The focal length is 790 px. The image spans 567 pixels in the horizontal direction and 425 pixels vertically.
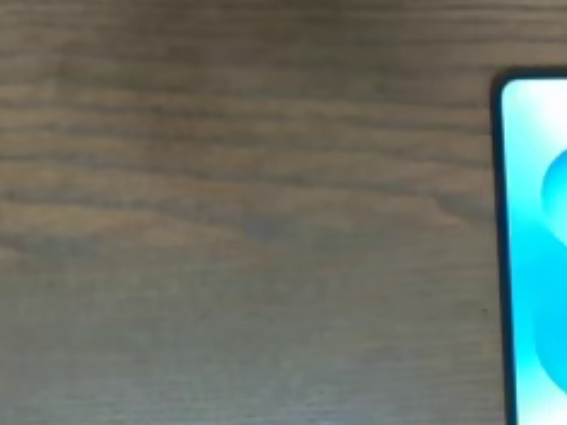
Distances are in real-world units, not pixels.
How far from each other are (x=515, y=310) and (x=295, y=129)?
0.363ft

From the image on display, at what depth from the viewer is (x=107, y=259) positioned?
303 millimetres

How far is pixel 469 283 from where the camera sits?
1.028 ft

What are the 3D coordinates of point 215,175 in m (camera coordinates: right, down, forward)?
(-0.027, -0.015, 0.310)

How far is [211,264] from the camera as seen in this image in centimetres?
30.6

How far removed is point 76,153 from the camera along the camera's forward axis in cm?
30.7

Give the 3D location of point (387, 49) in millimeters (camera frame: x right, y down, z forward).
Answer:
(42, -66, 322)

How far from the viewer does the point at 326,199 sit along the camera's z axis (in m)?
0.313

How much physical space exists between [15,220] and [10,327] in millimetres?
41

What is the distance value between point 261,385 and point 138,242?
73 millimetres

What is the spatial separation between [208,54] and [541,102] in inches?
5.28

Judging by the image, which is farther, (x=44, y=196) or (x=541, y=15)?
(x=541, y=15)

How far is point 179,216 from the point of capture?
307mm

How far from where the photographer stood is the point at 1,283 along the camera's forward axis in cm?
29.9

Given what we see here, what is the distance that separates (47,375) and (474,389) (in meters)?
0.165

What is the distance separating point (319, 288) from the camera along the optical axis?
308 millimetres

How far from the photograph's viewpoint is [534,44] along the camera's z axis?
32.7 cm

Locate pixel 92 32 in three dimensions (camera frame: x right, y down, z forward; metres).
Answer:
(-0.077, -0.072, 0.313)

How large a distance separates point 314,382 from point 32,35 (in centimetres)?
17.8
